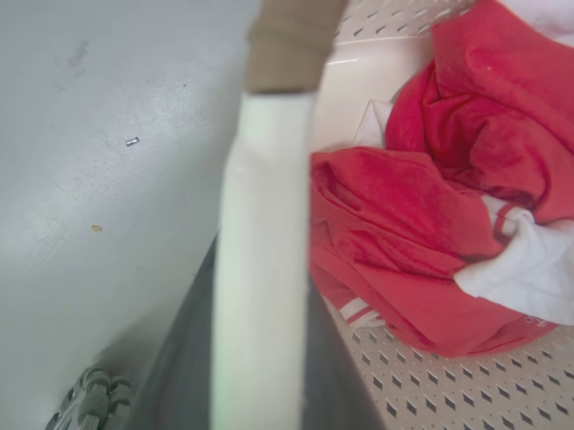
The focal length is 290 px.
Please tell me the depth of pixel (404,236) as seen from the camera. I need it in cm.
About 18.3 centimetres.

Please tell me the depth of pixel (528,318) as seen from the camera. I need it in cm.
About 21.4 centimetres.

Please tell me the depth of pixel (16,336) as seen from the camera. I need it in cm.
About 23.3 centimetres.

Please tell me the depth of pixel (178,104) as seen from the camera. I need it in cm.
About 21.7 centimetres.

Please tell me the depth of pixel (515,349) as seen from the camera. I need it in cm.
About 22.8 centimetres.

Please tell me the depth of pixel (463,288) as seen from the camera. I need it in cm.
About 17.5 centimetres.

